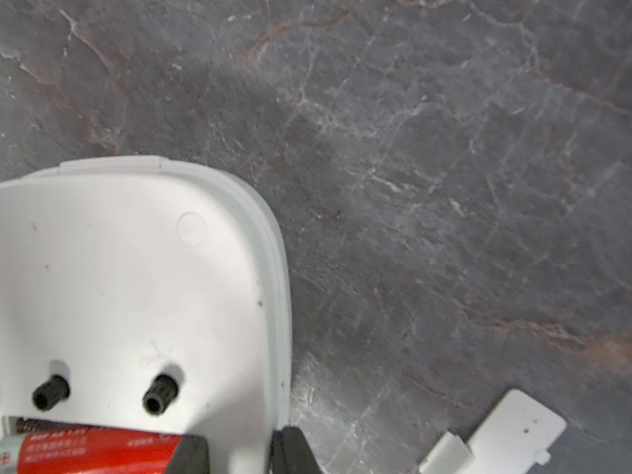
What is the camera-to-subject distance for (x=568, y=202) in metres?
0.119

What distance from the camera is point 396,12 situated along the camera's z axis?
113mm

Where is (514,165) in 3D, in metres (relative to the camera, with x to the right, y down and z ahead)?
(0.051, -0.018, 0.118)

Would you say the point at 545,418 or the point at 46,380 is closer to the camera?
the point at 46,380

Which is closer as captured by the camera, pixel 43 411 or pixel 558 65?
pixel 43 411

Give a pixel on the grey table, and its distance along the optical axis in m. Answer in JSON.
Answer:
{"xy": [480, 142], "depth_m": 0.117}

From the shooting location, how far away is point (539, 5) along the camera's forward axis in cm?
11.2

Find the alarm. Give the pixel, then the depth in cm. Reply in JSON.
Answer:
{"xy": [106, 289], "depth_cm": 8.6}

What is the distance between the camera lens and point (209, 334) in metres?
0.087

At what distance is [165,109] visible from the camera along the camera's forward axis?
0.387 ft

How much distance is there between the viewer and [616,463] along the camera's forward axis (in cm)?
12.9

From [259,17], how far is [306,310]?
0.082 m

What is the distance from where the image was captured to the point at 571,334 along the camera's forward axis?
0.408 ft

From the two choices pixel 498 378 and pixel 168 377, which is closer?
pixel 168 377

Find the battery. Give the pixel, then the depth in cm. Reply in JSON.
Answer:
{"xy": [88, 457], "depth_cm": 8.5}

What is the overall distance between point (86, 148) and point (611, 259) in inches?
6.13

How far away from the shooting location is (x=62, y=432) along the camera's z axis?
3.45 inches

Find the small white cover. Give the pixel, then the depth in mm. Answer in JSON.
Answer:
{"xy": [486, 472], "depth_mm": 131}

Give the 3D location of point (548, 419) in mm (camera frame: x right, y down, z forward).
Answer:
(64, 48, 127)

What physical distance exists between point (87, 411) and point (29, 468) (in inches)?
0.67

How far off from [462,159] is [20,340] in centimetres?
12.5
